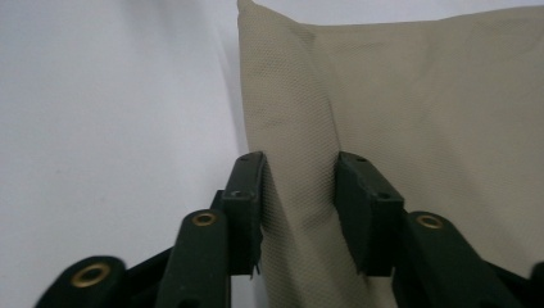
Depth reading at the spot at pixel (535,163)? around 10.1 cm
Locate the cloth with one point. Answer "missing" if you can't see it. (417,96)
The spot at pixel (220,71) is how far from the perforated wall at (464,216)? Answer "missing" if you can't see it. missing
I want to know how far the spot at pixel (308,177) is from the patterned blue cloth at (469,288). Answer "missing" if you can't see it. missing
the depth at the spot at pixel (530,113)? around 11.9 cm
